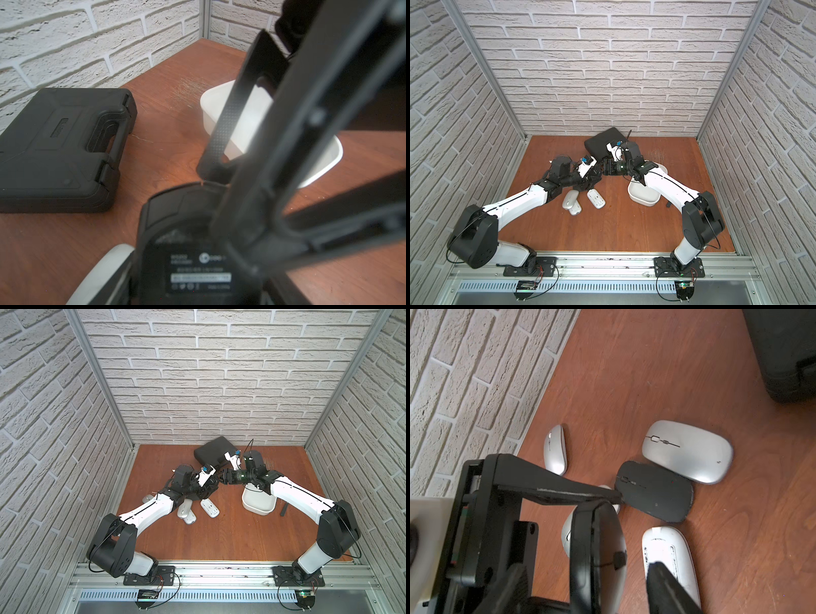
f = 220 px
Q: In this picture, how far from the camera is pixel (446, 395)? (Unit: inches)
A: 18.9 inches
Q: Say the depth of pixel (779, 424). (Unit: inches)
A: 9.7 inches
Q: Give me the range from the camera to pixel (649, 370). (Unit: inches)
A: 14.2 inches
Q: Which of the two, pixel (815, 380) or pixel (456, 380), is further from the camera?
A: pixel (456, 380)
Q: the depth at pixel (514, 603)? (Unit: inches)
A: 2.9 inches
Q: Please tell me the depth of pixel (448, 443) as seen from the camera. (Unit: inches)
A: 20.6 inches
